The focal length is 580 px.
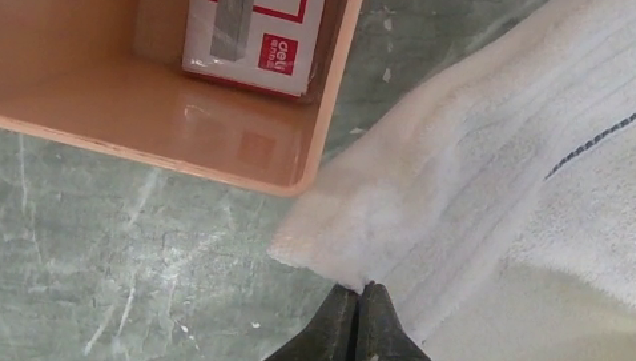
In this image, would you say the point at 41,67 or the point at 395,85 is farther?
the point at 395,85

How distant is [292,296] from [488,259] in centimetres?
7.4

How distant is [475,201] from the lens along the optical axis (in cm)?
18.8

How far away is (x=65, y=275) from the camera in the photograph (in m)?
0.217

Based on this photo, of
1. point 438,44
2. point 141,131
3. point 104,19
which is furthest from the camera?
point 438,44

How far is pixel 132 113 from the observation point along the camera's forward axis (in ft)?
0.426

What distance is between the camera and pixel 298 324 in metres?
0.219

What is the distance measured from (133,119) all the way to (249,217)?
85mm

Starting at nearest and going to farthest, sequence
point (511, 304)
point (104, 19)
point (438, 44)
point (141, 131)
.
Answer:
point (141, 131) → point (104, 19) → point (438, 44) → point (511, 304)

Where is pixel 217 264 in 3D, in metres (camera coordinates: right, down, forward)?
(-0.036, 0.031, 0.213)

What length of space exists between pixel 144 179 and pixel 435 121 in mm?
101

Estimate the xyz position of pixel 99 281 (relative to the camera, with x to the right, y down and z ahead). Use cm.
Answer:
(-7.9, 3.7, 21.7)

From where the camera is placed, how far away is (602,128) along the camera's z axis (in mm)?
186

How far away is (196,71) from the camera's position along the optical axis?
177mm

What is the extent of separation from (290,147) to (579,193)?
4.45 inches

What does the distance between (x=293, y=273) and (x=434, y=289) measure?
2.07 inches

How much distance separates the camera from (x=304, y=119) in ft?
0.542

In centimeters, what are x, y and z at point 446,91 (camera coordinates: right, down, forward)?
(4.0, -2.7, 17.6)

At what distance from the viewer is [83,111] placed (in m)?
0.123

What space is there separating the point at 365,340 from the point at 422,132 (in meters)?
0.091

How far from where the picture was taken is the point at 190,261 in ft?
0.699

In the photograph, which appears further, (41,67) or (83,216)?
(83,216)

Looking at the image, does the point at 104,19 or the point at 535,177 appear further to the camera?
the point at 535,177
